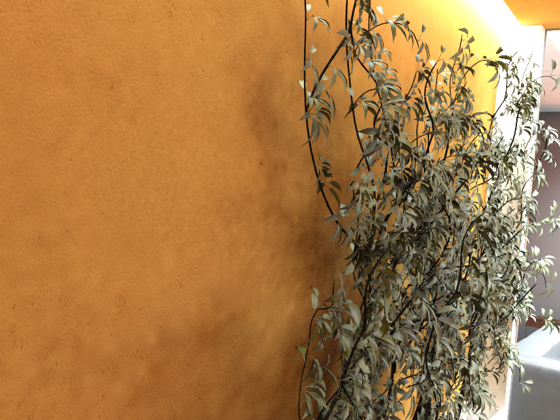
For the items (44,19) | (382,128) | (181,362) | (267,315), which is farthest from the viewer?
(267,315)

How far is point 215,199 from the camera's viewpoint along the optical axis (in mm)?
1686

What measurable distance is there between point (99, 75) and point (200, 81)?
34cm

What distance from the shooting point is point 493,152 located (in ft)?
9.47

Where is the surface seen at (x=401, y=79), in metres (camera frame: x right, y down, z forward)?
(0.57, -0.61, 2.70)

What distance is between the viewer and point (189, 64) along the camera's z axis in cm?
155

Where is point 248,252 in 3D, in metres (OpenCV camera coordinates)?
(-0.10, 0.14, 1.84)

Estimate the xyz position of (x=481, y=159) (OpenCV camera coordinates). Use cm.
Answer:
(86, -22, 249)

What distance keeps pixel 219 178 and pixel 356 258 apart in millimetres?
680

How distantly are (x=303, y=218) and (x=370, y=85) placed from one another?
2.38 ft

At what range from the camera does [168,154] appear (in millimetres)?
1516

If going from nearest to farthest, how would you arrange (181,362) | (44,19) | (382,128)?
1. (44,19)
2. (181,362)
3. (382,128)

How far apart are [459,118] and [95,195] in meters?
1.62

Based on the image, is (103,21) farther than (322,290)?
No

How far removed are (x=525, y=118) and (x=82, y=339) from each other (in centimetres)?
275

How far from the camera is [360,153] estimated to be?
242 centimetres

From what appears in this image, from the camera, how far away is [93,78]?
1300mm

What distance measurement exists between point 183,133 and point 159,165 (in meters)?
0.12

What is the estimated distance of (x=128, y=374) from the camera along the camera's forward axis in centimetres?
147

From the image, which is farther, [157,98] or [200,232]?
[200,232]

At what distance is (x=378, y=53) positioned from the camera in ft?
7.22

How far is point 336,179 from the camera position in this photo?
2.27 meters

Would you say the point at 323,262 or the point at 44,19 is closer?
the point at 44,19
